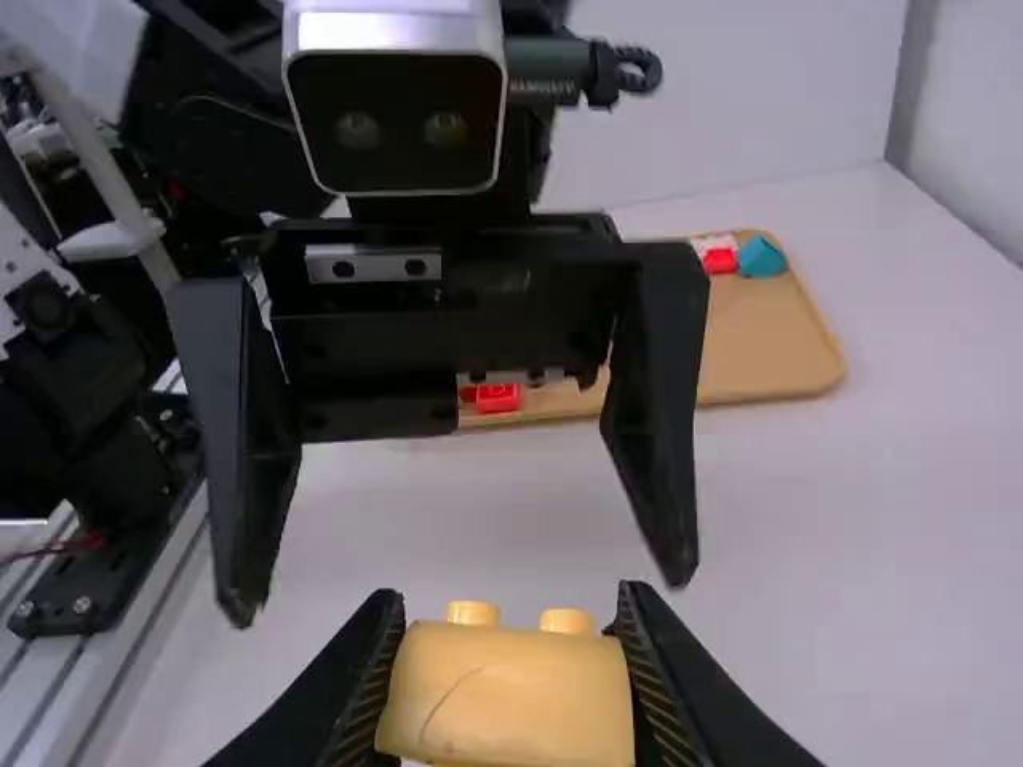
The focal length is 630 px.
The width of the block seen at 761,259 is 4.0 centimeters.
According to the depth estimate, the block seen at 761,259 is 59.1 centimeters from the camera.
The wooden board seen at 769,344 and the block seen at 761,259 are 11.5 centimeters apart.
